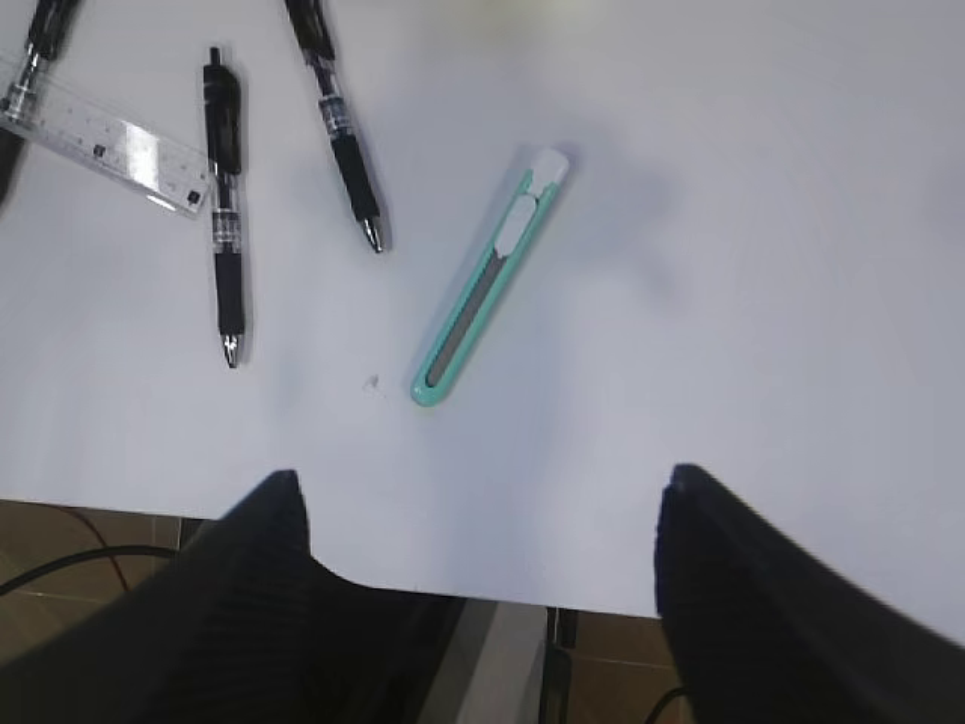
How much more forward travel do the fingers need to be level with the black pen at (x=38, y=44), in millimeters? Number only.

288

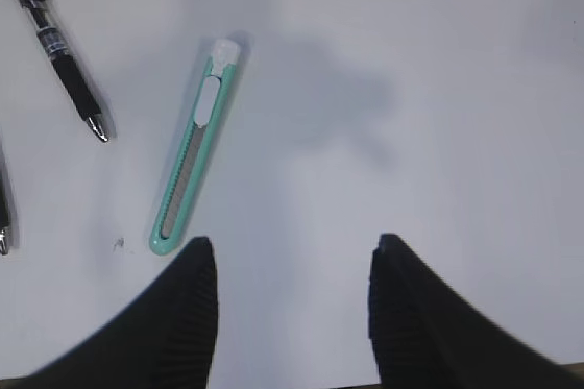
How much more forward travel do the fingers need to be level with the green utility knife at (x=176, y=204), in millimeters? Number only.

153

